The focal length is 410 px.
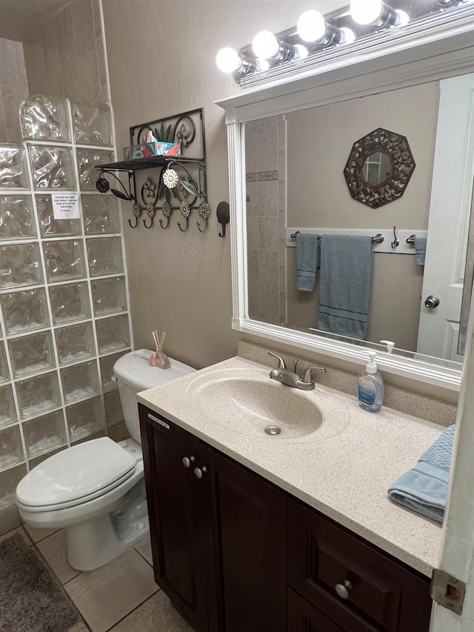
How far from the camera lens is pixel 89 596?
1.60 meters

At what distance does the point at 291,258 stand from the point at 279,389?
0.45 m

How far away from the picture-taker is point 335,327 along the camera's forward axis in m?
1.33

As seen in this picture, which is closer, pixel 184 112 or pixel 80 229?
pixel 184 112

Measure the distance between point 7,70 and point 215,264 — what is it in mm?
1958

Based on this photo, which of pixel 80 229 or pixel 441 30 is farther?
pixel 80 229

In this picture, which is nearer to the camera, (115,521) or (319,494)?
(319,494)

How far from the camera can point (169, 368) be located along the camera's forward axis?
6.09 feet

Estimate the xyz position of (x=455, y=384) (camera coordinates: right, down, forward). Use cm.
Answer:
(57, 18, 107)

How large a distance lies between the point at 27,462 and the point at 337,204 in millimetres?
1789

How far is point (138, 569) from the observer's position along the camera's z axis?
1733 mm

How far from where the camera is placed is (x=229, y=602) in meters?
1.17

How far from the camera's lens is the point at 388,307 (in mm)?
1206

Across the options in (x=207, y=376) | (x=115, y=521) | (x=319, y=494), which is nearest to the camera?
(x=319, y=494)

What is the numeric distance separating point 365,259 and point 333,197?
220mm

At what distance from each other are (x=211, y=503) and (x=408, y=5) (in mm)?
1356

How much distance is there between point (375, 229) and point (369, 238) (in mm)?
34

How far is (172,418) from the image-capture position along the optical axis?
1.19 metres

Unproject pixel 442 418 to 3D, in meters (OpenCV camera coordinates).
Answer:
(0.55, 0.27, 1.10)

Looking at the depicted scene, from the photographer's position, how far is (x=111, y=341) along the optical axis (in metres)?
2.17

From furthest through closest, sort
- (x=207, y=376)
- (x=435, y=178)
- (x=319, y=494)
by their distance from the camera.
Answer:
1. (x=207, y=376)
2. (x=435, y=178)
3. (x=319, y=494)

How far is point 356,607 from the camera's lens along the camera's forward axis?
826 millimetres

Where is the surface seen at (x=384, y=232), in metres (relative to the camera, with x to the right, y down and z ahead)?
(0.42, -0.24, 1.18)
